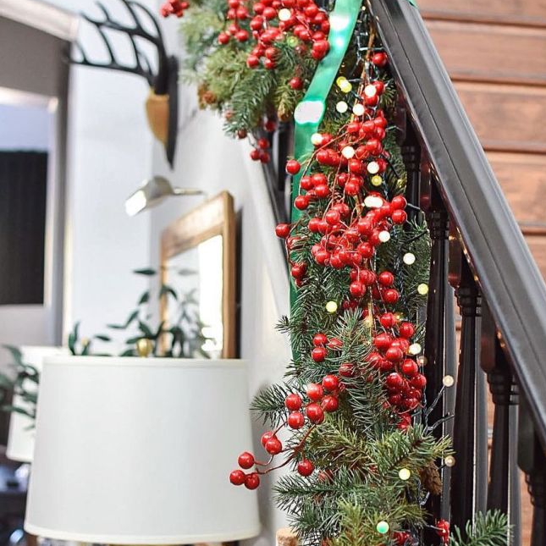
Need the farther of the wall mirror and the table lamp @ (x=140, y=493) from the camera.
the wall mirror
